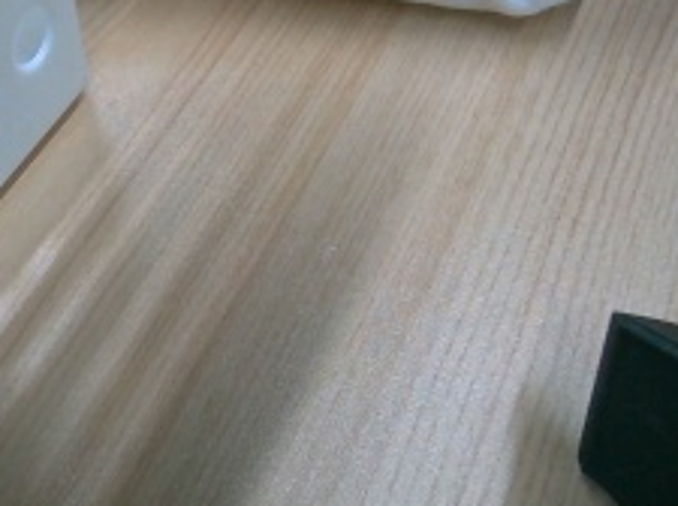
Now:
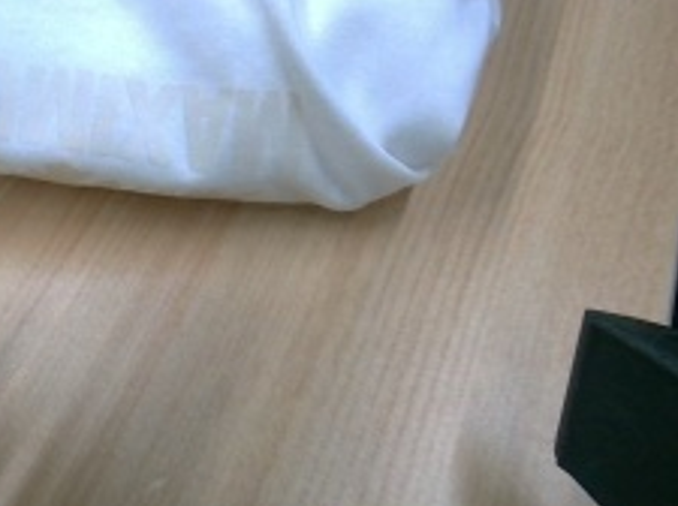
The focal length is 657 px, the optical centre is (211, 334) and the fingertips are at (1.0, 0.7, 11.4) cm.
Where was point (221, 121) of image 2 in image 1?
out of view
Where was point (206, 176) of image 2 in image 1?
out of view
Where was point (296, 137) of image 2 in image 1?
out of view
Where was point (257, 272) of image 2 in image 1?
[423, 73]
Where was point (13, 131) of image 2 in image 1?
out of view
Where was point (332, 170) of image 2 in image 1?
out of view
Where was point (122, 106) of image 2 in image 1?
out of view
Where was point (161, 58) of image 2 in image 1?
out of view
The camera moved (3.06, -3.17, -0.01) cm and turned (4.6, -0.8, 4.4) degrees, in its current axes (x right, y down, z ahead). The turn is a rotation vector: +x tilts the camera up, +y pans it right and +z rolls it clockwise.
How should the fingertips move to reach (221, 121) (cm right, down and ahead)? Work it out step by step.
Match in image 1: out of view, so can't triangulate
Depth: about 12.0 cm
Right of the camera = (x - centre x) * depth / focal length = (221 - 211) * 12.0 / 657 = 0.2 cm
Down from the camera = (y - centre y) * depth / focal length = (121 - 334) * 12.0 / 657 = -3.9 cm
Offset = (right, down, depth) - fingertips = (0.2, -3.9, 12.0) - (1.0, 0.7, 11.4) = (-0.8, -4.6, 0.6) cm
Would closing now pinch that exact spot? no
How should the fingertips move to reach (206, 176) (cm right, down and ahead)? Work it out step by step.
Match in image 1: out of view, so can't triangulate
Depth: about 12.6 cm
Right of the camera = (x - centre x) * depth / focal length = (206 - 211) * 12.6 / 657 = -0.1 cm
Down from the camera = (y - centre y) * depth / focal length = (176 - 334) * 12.6 / 657 = -3.0 cm
Offset = (right, down, depth) - fingertips = (-0.1, -3.0, 12.6) - (1.0, 0.7, 11.4) = (-1.1, -3.7, 1.2) cm
Would closing now pinch that exact spot? no
